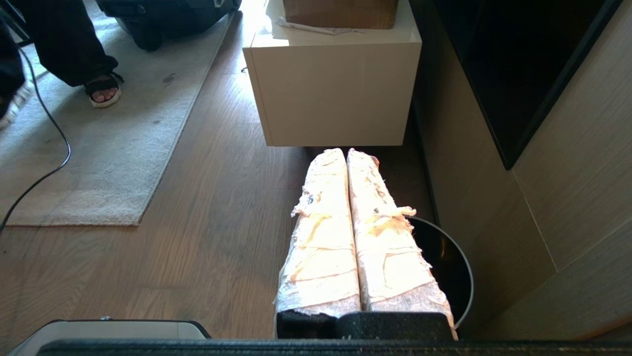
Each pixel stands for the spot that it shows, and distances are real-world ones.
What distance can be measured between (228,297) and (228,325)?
0.210 ft

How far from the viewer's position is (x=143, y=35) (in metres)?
1.46

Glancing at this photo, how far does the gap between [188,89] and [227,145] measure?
15.83 inches

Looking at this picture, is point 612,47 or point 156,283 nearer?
point 612,47

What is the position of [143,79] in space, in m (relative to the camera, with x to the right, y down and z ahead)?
(-0.738, -0.428, 1.368)

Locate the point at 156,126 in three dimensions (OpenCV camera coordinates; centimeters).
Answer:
(-58.5, -19.6, 117.4)

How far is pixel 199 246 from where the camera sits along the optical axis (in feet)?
2.80

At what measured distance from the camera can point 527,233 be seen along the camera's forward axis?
415mm

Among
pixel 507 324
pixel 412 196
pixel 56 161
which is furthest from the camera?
pixel 56 161

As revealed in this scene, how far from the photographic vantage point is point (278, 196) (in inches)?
37.37

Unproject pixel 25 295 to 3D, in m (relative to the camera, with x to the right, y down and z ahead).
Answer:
(-0.717, 0.286, 0.786)

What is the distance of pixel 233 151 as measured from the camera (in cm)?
107.8

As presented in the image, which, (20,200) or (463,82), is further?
(20,200)

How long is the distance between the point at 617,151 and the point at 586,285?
0.429 ft

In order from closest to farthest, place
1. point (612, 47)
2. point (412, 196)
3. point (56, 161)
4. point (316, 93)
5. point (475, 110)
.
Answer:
1. point (612, 47)
2. point (475, 110)
3. point (316, 93)
4. point (412, 196)
5. point (56, 161)

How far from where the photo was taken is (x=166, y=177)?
39.89 inches

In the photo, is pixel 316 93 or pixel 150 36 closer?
pixel 316 93

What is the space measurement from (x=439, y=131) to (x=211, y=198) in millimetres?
666

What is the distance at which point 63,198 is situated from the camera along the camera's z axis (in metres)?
0.97

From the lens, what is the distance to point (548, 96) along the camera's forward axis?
1.242ft

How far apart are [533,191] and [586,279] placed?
0.430 ft

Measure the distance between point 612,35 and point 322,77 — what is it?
0.53 metres

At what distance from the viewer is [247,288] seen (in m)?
0.78
